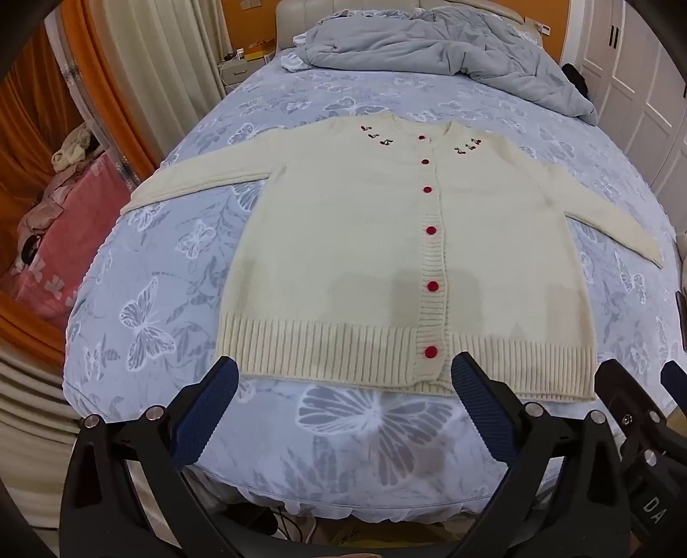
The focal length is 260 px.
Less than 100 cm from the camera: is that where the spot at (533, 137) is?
yes
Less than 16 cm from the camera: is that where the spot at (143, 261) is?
no
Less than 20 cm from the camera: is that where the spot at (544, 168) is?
no
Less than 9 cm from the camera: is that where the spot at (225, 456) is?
no
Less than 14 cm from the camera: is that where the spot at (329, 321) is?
no
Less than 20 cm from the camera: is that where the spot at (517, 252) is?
no
